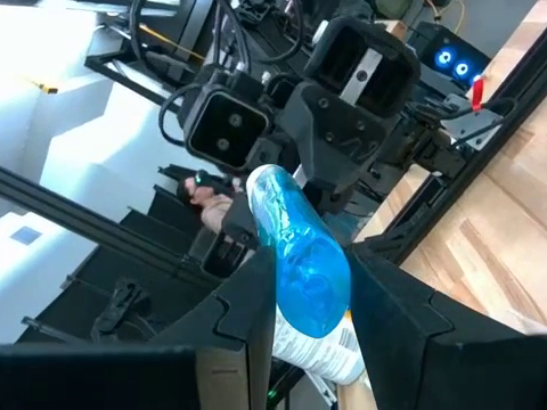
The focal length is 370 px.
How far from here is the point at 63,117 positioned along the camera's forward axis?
12.702 feet

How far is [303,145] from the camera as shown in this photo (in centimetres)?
18.7

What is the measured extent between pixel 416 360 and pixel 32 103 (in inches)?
171.96

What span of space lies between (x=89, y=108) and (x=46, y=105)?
0.420 m

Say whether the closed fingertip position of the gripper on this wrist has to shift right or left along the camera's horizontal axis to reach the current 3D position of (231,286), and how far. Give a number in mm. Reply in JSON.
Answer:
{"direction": "left", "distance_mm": 21}

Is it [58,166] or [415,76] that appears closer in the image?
[415,76]

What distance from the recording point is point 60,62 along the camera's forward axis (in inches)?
143.40

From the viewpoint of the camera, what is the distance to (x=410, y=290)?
0.077 meters

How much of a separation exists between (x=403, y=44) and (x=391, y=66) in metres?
0.013

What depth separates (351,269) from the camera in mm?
104

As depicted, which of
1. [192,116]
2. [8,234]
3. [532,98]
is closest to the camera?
[192,116]

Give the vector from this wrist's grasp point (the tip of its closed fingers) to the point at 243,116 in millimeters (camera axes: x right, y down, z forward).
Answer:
(-32, -75, 132)

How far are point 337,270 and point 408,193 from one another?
22.88 inches

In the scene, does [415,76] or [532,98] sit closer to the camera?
[415,76]

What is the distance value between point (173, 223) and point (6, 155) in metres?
1.720

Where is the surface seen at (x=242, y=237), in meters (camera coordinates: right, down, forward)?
(-0.019, 0.020, 0.231)

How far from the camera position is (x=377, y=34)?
0.202 meters

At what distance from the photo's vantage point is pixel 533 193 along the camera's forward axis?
0.394 m

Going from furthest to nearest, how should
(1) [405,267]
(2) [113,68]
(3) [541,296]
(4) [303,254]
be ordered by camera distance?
(2) [113,68] → (1) [405,267] → (3) [541,296] → (4) [303,254]

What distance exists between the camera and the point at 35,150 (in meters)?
3.850

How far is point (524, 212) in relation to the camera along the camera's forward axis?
393mm

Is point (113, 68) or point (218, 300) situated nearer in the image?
point (218, 300)

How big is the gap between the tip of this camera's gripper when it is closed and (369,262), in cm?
1.9

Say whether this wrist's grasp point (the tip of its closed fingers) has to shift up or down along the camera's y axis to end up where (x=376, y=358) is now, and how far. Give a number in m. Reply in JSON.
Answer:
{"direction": "down", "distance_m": 0.018}

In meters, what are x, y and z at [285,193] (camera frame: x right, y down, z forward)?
(0.004, -0.004, 0.133)

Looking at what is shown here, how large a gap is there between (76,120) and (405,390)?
14.922ft

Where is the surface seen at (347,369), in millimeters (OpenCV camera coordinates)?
(104, 232, 521)
